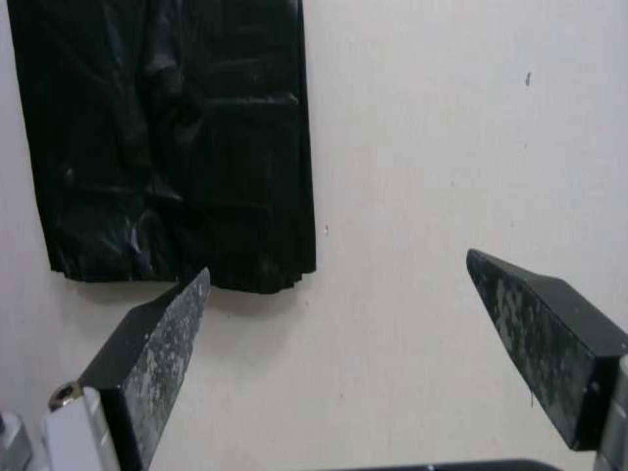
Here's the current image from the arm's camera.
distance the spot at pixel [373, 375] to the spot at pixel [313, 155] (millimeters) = 228
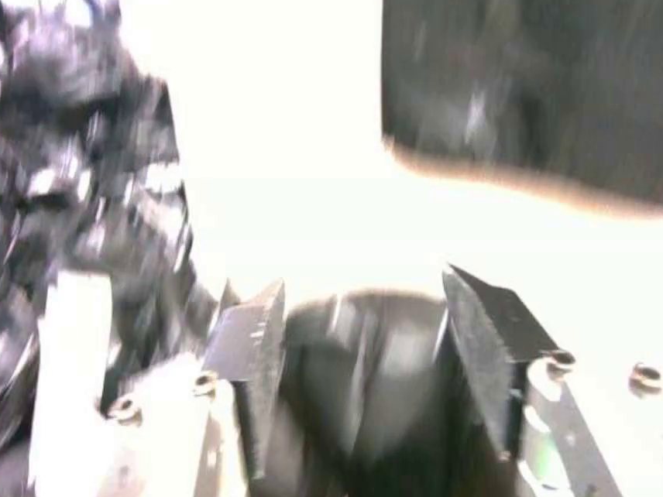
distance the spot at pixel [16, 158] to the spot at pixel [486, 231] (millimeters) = 705
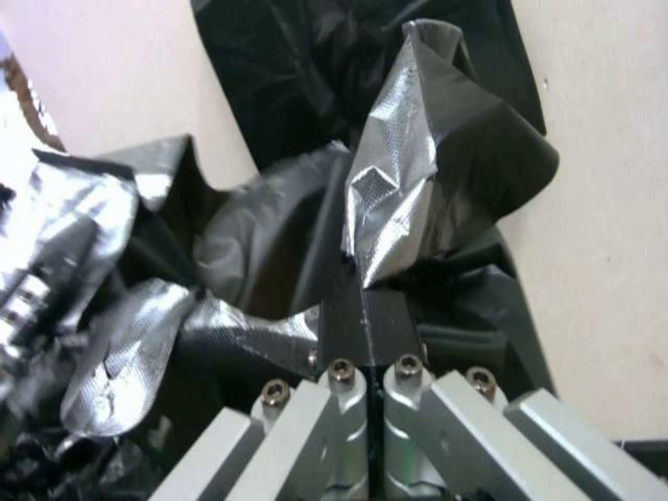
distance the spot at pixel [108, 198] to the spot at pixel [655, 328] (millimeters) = 555
